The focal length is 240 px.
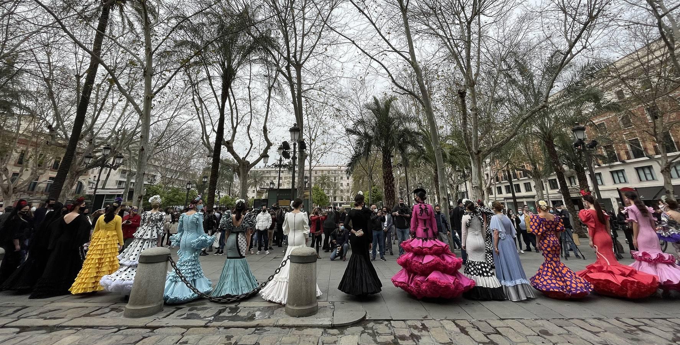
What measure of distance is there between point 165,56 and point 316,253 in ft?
41.1

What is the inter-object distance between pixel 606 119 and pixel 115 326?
32945mm

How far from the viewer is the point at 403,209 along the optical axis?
30.2 ft

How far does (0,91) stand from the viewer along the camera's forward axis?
9.54 m

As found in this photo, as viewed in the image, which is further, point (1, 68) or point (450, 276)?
point (1, 68)

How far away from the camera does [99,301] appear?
4.46 m

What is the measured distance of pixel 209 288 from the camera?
15.6ft

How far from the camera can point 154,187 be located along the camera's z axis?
1393 inches

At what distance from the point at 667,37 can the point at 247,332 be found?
1652 centimetres

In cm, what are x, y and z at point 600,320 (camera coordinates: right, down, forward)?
(383, 218, 352)

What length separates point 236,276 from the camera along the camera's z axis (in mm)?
4684

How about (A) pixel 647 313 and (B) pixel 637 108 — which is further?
(B) pixel 637 108

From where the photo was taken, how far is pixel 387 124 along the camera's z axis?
14.5 metres

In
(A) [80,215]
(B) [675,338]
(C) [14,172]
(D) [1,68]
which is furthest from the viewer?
(C) [14,172]

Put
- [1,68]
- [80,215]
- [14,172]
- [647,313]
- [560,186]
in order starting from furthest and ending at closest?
[14,172]
[560,186]
[1,68]
[80,215]
[647,313]

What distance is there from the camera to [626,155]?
26531 mm

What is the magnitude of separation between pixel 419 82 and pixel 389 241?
6.47 meters

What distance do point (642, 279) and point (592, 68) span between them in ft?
41.9

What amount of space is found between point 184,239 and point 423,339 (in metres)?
4.49

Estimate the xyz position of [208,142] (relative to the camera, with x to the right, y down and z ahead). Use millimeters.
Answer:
(-9092, -2051, 16484)

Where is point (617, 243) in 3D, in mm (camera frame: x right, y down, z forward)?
(10128, 2597, 8719)

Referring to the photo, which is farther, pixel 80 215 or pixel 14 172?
pixel 14 172

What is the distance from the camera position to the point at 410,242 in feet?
15.1
